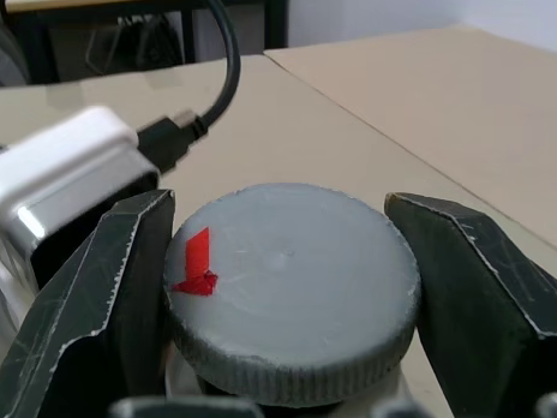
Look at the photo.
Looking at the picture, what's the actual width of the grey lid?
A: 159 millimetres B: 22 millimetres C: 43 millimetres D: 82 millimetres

C

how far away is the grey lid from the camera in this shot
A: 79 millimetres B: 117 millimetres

A

